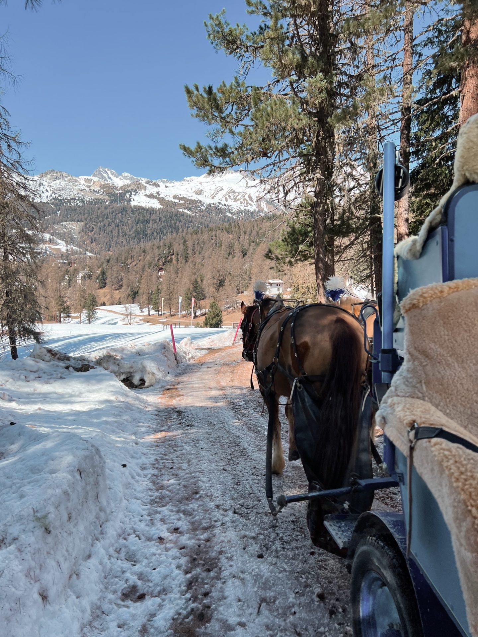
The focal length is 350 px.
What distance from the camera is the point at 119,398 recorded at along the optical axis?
7.45 meters

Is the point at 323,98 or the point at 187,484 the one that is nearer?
the point at 187,484

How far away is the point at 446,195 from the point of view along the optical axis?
4.18 feet

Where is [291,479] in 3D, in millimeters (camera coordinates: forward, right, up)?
(4172, 632, -1921)

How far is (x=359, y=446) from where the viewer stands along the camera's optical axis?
2.66m

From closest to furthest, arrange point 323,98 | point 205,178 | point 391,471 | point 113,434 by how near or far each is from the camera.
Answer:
point 391,471, point 113,434, point 323,98, point 205,178

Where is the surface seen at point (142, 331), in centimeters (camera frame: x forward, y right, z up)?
(3284, -910, -123)

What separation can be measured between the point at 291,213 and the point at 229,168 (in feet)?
8.83

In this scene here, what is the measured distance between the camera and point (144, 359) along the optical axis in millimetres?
11289

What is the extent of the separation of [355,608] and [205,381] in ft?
29.1

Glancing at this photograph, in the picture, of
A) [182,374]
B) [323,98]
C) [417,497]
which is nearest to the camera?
[417,497]

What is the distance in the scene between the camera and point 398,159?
1860 millimetres

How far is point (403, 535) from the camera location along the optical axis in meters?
1.39

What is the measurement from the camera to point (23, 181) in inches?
534

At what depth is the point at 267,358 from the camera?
13.1 ft

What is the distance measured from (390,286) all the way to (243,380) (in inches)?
351

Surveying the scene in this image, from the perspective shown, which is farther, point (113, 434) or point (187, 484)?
point (113, 434)

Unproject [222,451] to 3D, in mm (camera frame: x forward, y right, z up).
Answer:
(5059, -243, -1926)

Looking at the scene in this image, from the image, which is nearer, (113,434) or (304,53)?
(113,434)

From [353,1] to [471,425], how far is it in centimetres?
1201

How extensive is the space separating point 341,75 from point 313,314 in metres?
9.12

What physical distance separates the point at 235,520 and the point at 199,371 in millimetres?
9121

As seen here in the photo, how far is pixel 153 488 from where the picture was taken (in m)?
4.11
